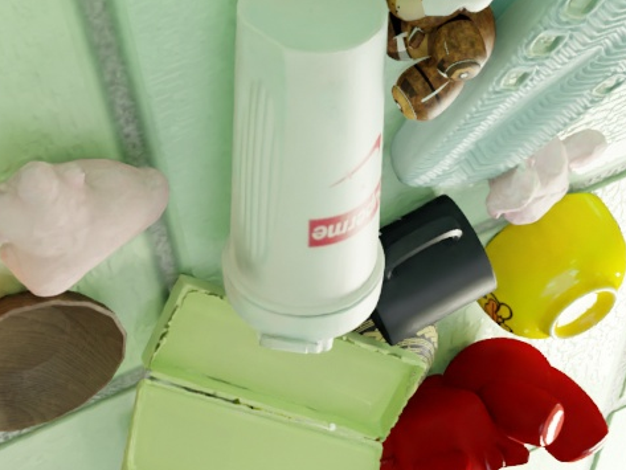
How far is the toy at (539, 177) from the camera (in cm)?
78.6
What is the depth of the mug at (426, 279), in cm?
77.4
